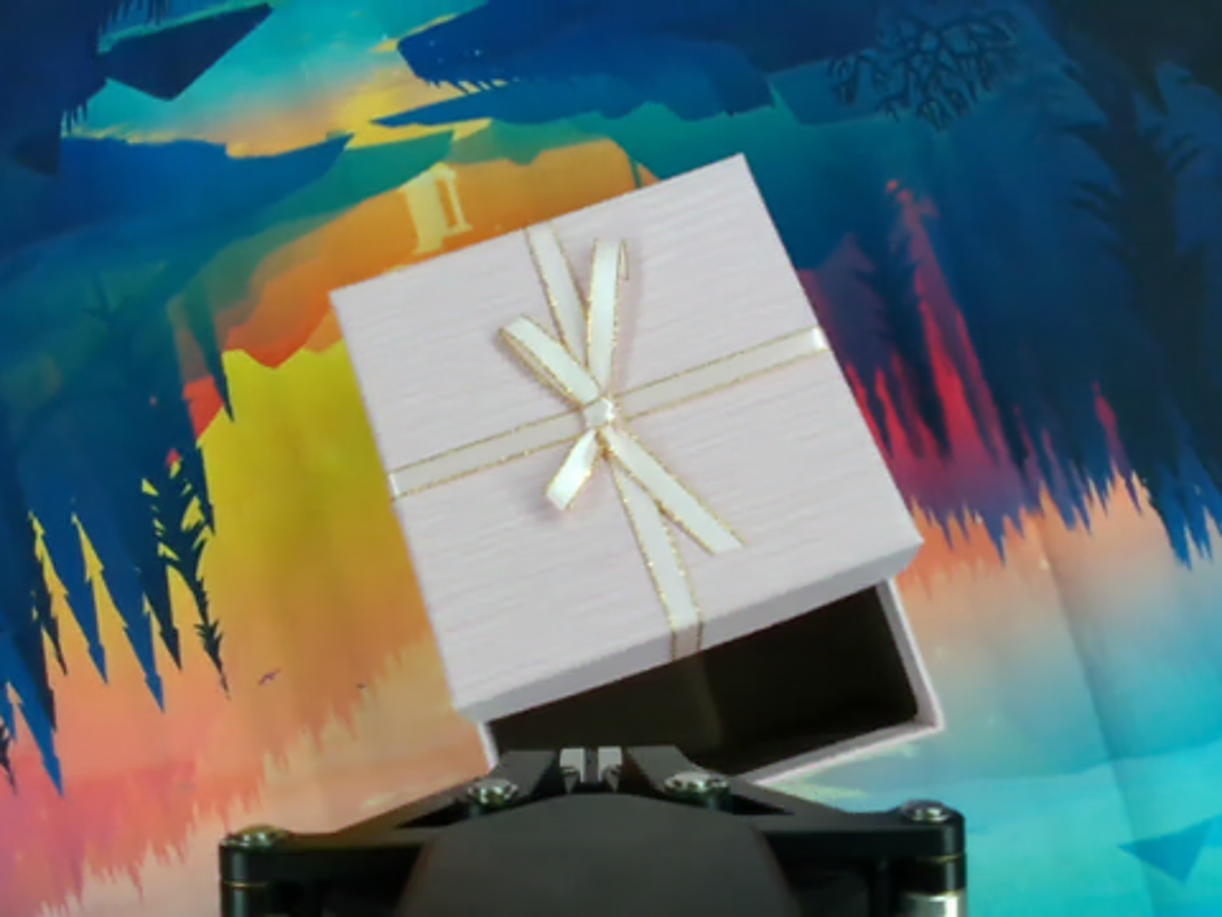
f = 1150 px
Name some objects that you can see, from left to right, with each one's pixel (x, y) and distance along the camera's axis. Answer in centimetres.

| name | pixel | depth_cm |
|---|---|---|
| white gift box | [622, 439] | 36.8 |
| white gift box | [795, 699] | 43.5 |

